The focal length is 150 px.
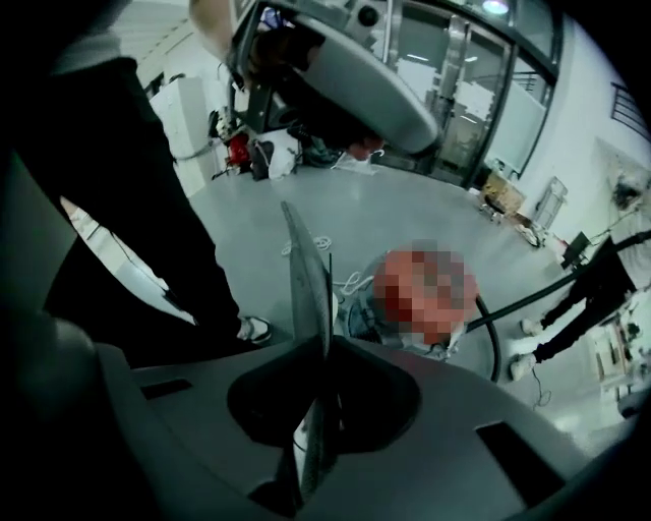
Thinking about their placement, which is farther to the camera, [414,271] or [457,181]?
[457,181]

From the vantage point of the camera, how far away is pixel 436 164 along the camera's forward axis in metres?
1.897

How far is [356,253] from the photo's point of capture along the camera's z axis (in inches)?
37.00

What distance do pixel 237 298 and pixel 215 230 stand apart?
733 millimetres

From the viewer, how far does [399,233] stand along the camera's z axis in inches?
42.76

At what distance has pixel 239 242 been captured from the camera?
3.253 ft

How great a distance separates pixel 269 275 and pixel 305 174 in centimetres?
153.4

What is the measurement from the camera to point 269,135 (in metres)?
1.522

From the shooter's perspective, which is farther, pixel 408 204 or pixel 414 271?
pixel 408 204

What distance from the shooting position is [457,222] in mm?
1264

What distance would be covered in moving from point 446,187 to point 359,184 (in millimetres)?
1479

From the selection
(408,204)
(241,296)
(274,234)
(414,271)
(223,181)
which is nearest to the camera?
(414,271)

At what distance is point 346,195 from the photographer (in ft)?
4.683

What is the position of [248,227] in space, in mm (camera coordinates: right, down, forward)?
(-607, -257, 1101)

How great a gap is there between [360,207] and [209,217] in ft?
4.653

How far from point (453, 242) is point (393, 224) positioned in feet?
1.759

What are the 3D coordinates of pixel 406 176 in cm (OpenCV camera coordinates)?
(115.7, -123.2, 194.5)

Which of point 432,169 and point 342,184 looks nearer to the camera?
point 342,184

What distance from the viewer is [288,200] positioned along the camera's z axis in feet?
4.440

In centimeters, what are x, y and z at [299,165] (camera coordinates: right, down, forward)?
(-40.7, -140.2, 203.4)

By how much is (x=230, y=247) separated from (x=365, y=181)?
1599 mm

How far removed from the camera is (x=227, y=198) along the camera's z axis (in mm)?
1432

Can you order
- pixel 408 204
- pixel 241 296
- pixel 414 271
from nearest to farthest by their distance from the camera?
pixel 414 271 < pixel 241 296 < pixel 408 204
